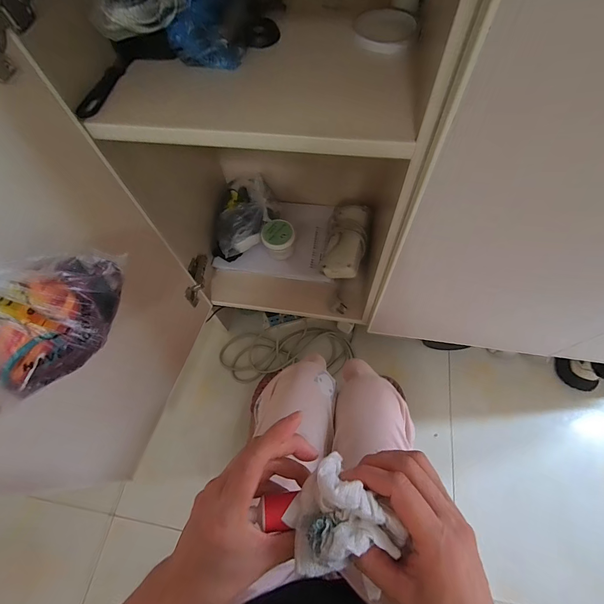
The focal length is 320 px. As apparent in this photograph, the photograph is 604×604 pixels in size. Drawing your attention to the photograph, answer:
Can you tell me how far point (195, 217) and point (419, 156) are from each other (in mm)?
507

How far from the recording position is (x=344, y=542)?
0.630 feet

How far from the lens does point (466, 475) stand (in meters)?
0.79

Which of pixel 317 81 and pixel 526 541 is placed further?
pixel 526 541

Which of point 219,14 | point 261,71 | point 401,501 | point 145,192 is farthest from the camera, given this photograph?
point 145,192

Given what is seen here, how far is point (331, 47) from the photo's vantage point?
42.4 cm

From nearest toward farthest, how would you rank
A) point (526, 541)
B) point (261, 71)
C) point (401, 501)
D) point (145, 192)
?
point (401, 501) → point (261, 71) → point (145, 192) → point (526, 541)

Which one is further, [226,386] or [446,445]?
[226,386]

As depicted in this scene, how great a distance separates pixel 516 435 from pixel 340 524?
32.61 inches

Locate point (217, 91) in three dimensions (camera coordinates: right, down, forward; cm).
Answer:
(-11.2, -27.9, 42.0)

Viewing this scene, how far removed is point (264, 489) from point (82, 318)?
241mm

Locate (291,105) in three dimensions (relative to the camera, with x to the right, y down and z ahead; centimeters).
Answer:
(-1.6, -27.9, 45.1)

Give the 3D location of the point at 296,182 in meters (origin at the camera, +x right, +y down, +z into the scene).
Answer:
(-0.015, -0.293, 0.775)

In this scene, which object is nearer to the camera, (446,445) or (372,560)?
(372,560)

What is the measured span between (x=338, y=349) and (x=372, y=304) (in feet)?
1.02

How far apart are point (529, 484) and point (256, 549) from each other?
2.851ft

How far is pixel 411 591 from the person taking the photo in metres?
0.20

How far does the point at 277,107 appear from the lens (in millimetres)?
449

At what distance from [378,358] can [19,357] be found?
776 mm

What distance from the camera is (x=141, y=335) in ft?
1.92

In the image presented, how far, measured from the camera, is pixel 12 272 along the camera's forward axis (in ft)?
0.93

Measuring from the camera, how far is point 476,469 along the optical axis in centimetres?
79.4

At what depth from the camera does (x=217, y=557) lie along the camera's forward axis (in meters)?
0.20
